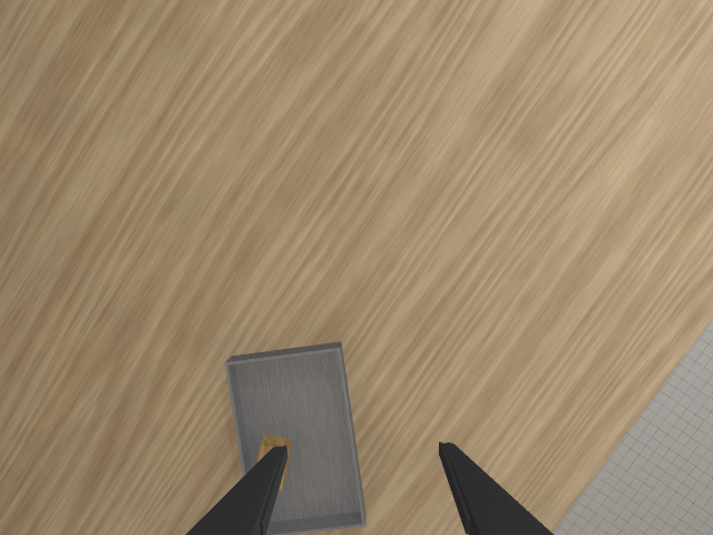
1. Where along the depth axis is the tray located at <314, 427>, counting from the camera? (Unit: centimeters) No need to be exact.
Roughly 35 centimeters.
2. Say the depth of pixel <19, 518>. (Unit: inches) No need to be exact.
Roughly 14 inches.
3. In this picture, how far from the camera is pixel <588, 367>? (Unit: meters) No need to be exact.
The depth is 0.34 meters.
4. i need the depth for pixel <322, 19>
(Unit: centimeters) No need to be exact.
Close to 33 centimeters.
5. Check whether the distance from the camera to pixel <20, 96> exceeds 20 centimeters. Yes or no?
Yes
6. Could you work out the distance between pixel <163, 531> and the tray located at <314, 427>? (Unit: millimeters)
~143 millimeters
